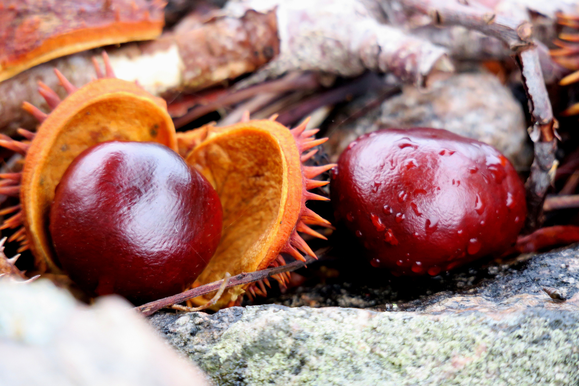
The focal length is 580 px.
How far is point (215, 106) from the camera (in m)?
0.139
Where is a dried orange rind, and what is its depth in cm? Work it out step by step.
Location: (258, 198)
Edge pixels: (238, 302), (267, 119)
Size in the image = √((267 − 238)² + (302 − 119)²) = 185 px
Real size ≈ 3.4 cm
Distance = focal length × real size / size in the image = 580 × 3.4 / 185 = 10.7 cm
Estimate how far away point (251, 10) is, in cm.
13.5
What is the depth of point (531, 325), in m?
0.077
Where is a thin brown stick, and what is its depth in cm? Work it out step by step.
Location: (216, 286)
Edge pixels: (135, 309), (313, 258)
Size in the image = √((313 − 135)² + (309 − 258)²) = 185 px
Real size ≈ 2.9 cm
Distance = focal length × real size / size in the image = 580 × 2.9 / 185 = 9.1 cm
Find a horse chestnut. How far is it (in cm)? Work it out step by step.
Location: (427, 199)
Edge pixels: (330, 185), (525, 213)
Size in the image = √((525 − 330)² + (213 − 185)²) = 197 px
Real size ≈ 3.2 cm
Distance = focal length × real size / size in the image = 580 × 3.2 / 197 = 9.4 cm
